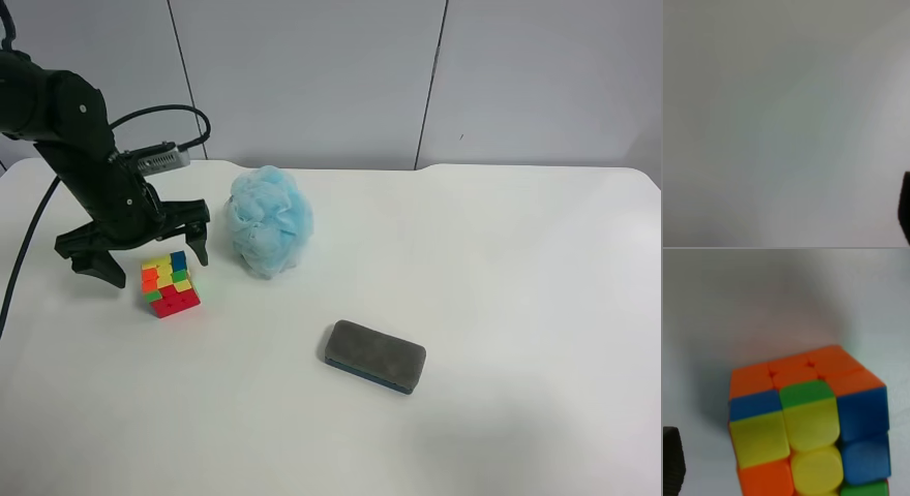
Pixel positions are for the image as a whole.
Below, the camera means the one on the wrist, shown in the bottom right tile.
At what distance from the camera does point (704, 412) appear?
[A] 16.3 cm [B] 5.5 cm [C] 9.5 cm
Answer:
[A]
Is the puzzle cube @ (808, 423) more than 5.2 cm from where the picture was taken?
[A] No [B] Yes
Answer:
[B]
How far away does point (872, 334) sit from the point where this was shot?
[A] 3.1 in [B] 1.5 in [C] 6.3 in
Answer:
[C]
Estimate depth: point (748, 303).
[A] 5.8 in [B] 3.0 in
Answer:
[A]
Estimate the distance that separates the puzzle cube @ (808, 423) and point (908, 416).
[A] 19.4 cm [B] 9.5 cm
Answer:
[B]
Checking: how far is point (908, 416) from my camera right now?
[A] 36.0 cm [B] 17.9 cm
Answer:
[B]
